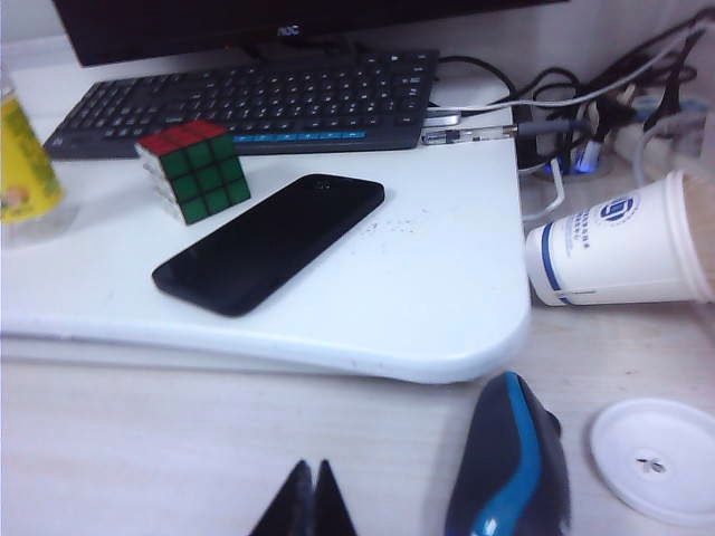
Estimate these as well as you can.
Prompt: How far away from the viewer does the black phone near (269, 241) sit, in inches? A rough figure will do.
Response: Approx. 13 inches

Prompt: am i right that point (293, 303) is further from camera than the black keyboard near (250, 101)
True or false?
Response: False

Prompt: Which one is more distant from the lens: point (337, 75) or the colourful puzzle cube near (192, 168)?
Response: Point (337, 75)

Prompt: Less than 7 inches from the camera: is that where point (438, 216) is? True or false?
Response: False

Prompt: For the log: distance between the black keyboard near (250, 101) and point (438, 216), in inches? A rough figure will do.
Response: Approx. 11 inches

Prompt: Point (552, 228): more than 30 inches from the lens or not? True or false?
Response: False

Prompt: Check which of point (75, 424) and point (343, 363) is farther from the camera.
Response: Point (75, 424)

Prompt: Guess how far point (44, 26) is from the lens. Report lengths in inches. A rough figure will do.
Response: Approx. 27 inches

